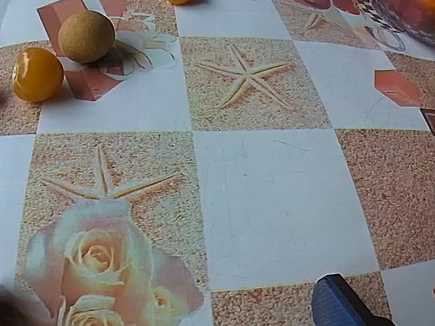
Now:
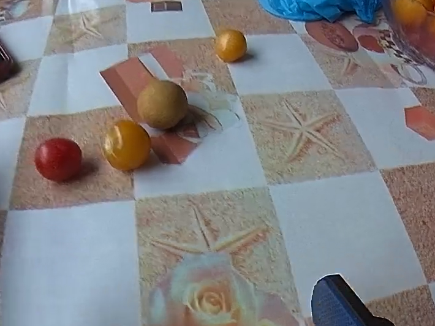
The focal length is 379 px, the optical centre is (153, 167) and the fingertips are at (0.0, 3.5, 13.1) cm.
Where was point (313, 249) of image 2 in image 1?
[235, 209]
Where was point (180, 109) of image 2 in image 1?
[103, 43]
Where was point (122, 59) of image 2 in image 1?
out of view
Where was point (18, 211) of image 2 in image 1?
out of view
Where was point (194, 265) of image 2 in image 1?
[85, 211]
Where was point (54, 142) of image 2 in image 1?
out of view
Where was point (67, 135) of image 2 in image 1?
out of view
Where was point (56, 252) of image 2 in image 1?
out of view
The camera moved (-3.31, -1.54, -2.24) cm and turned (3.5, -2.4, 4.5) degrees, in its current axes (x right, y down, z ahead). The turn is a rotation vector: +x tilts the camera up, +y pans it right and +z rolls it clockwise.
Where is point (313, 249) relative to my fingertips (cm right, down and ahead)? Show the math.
Match in image 1: (235, 209)
Lens distortion: too large to triangulate
Depth ≈ 15.0 cm
Right of the camera ≈ 6.9 cm
Down from the camera ≈ 3.5 cm
From the fingertips = (right, down, depth) − fingertips = (6.9, 3.5, 15.0) − (0.0, 3.5, 13.1) = (6.9, 0.0, 1.9) cm
Is that point where the fingertips would close? no
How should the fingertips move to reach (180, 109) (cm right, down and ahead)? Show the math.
Match in image 1: (103, 43)
Lens distortion: small
Without the rotation = (103, 43) rotated by (-3.5, 2.4, -4.5) degrees = (111, 72)
Shift in x = 111 − 180 = -69 px
Pixels from centre = 111 − 153 = -42 px
Depth = (focal length × move right − pixels from centre × move ahead) ÷ shift = (379 × (-3.31) − (-42) × (-2.24)) ÷ (-69) = (-1254.49 − 94.08) ÷ (-69) = -1348.57 ÷ (-69) = 19.5 cm
Right of the camera = (x − centre x) × depth ÷ focal length = (180 − 153) × 19.5 ÷ 379 = 1.4 cm
Down from the camera = (y − centre y) × depth ÷ focal length = (109 − 167) × 19.5 ÷ 379 = -3.0 cm
From the fingertips = (right, down, depth) − fingertips = (1.4, -3.0, 19.5) − (0.0, 3.5, 13.1) = (1.4, -6.5, 6.4) cm
Is that point where the fingertips would close? no
